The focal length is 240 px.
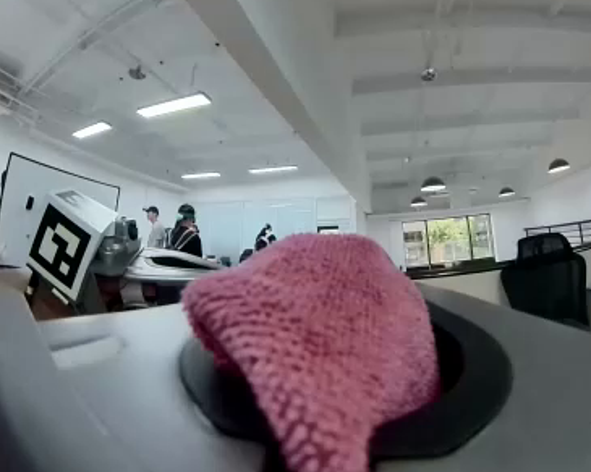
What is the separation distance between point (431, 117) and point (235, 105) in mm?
3820

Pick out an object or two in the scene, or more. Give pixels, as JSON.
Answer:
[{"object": "cloth", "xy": [316, 354]}]

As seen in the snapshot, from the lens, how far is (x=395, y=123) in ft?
13.958

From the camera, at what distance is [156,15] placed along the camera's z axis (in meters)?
1.983

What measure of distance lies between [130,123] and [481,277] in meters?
6.132

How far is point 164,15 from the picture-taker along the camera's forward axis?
199.6 cm

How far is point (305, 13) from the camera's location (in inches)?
52.05

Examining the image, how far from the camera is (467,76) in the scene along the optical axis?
2.672m

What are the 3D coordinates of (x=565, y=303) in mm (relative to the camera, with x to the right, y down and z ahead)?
(1406, 508, 884)

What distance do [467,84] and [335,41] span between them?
240.6 cm

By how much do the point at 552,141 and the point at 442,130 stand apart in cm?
331.8

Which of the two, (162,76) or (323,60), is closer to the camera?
(323,60)

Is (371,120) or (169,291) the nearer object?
(169,291)

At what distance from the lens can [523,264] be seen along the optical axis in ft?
3.479

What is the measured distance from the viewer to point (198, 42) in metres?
2.460

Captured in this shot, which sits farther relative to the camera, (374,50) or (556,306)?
(374,50)

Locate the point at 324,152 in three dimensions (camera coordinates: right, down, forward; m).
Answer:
(0.304, -0.914, 2.596)

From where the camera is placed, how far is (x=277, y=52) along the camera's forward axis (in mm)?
1096
